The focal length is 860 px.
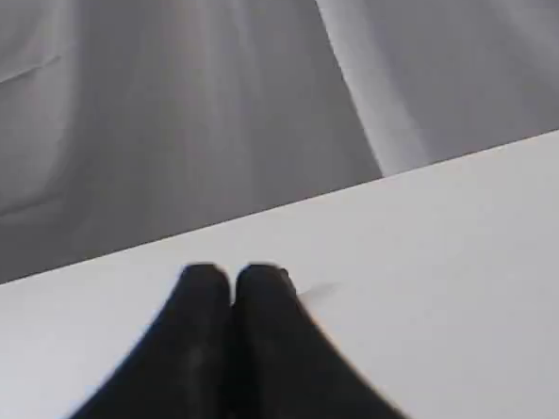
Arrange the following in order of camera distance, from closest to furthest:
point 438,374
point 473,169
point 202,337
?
point 202,337 < point 438,374 < point 473,169

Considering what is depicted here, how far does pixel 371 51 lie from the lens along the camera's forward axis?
1.107 m

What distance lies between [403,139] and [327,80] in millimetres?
133

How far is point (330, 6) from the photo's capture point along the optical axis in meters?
1.085

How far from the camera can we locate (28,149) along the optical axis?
1.165 meters

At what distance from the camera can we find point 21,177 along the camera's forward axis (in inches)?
46.86

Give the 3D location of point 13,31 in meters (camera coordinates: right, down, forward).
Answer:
(-0.343, -0.229, 1.070)

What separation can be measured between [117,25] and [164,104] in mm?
126

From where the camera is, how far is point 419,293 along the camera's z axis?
60.2 cm

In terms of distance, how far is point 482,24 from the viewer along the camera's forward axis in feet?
3.469

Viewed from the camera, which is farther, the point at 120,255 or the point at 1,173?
the point at 1,173

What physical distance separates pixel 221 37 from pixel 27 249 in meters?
0.439

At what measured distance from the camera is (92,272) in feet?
2.591

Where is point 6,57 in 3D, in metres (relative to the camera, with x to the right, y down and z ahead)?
(-0.358, -0.198, 1.089)

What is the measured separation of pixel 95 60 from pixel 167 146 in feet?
0.516

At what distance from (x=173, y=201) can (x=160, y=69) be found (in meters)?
0.205

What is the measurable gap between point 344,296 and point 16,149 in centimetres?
69.0

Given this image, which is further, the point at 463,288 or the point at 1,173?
the point at 1,173

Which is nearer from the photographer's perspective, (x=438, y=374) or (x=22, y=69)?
(x=438, y=374)

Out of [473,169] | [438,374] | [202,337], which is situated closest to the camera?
[202,337]

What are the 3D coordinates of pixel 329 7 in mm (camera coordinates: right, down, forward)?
(65, -261, 1087)

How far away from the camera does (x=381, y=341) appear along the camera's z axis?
57.6 centimetres

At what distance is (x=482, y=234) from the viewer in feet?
2.074
